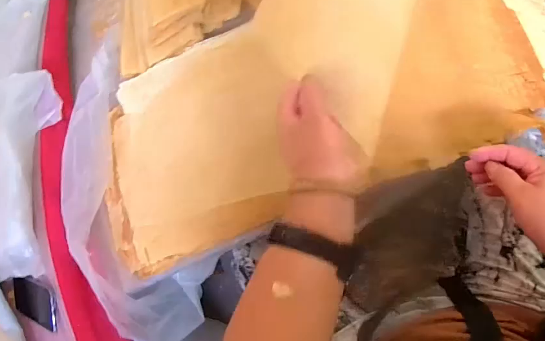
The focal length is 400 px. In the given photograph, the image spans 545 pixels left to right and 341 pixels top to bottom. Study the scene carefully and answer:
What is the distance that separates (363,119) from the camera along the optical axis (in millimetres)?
441

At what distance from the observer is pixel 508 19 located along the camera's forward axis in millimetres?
456

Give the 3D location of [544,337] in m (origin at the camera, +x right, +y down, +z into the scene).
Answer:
(0.247, 0.158, 0.283)

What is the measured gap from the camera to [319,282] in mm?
337

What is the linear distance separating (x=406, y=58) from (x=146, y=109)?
1.405 feet

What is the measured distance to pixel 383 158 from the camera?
478 mm

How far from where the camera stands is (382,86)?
1.452ft

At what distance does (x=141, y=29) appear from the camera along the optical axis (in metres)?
0.642

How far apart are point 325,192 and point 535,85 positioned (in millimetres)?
326

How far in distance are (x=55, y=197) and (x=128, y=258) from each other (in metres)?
0.167

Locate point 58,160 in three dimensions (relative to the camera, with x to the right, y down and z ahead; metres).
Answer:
(-0.375, -0.027, 0.612)

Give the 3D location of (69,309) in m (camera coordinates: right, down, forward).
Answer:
(-0.350, 0.202, 0.565)

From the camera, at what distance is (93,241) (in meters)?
0.688

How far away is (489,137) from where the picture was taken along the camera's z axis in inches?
17.92

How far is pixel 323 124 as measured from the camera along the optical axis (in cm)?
37.1
